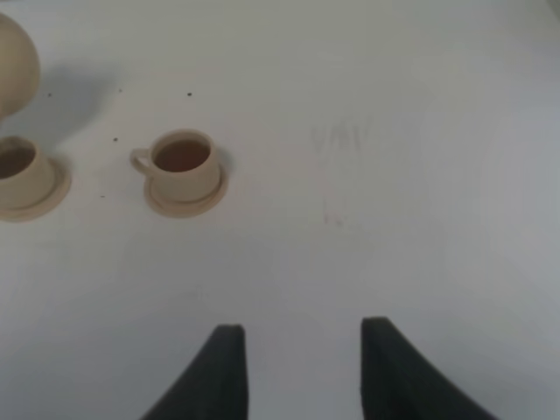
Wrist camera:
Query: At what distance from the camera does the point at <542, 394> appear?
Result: 0.359 m.
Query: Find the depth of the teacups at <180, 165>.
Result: 0.475 m.
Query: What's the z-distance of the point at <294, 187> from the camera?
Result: 0.483 m.
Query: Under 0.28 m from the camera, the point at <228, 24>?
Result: No.
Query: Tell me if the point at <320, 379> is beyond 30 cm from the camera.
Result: Yes.
